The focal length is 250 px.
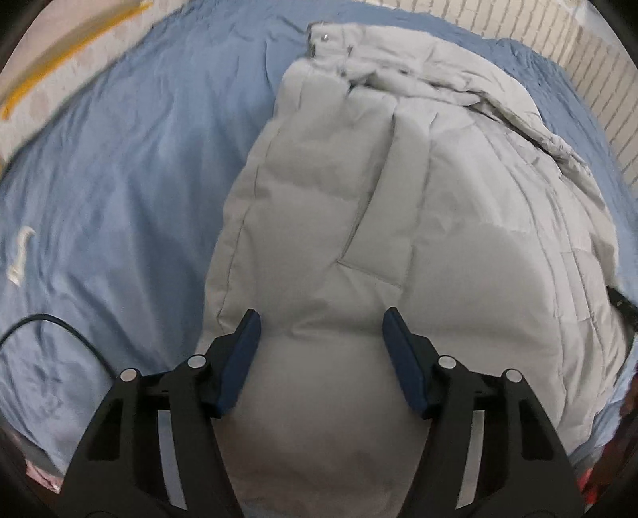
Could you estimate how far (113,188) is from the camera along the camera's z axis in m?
0.178

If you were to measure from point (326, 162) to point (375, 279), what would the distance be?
87 millimetres

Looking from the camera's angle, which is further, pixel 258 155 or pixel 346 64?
pixel 346 64

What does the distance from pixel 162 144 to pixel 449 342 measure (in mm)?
313

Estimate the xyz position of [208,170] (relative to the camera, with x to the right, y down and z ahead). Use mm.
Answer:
(-103, -80, 204)

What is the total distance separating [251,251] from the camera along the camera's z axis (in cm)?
13.7

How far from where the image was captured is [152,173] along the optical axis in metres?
0.193

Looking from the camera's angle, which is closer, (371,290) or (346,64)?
(371,290)

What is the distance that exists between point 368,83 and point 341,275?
0.247 meters

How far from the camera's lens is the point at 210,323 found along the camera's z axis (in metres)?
0.123

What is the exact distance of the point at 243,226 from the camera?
0.470 feet

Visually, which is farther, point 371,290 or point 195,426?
point 371,290

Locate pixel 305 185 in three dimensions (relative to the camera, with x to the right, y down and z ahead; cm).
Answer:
(-0.9, -4.6, 15.6)

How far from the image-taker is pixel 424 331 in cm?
12.0

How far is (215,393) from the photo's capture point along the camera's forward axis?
0.210 ft

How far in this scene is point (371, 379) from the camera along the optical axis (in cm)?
10.2

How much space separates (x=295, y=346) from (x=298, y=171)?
0.111 m

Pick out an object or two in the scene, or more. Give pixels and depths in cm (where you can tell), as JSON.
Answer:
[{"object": "grey padded coat", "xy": [398, 222], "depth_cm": 14.7}, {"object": "black cable", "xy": [61, 322]}]
